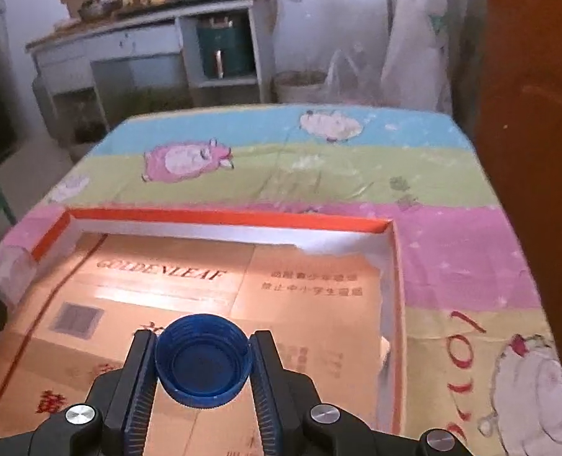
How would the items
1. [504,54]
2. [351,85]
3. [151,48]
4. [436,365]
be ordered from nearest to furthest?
[436,365], [504,54], [351,85], [151,48]

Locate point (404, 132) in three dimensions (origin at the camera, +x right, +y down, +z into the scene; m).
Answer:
(0.170, -0.127, 0.489)

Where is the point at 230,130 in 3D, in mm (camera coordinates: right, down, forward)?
(-67, -136, 519)

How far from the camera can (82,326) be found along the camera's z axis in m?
0.252

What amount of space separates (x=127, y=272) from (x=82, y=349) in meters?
0.080

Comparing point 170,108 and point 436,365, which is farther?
point 170,108

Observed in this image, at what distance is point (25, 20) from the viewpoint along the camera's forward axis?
1.874 m

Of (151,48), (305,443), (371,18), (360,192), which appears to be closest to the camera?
(305,443)

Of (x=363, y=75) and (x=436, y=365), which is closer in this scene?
(x=436, y=365)

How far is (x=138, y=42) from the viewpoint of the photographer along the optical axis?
147.6cm

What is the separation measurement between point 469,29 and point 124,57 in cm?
150.3

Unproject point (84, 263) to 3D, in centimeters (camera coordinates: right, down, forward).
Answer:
(-17.5, 3.2, 30.9)

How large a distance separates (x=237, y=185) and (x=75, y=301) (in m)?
0.204

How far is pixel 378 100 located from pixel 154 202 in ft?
3.752

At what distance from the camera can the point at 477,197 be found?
36.7cm

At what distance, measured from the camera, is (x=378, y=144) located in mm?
460

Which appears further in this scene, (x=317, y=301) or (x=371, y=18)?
(x=371, y=18)

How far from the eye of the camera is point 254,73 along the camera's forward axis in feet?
5.326

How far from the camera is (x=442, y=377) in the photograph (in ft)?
0.710

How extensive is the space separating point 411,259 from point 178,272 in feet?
0.620

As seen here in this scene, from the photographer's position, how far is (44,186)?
1794 mm

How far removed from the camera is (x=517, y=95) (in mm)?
688

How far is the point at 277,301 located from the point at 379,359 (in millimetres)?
83
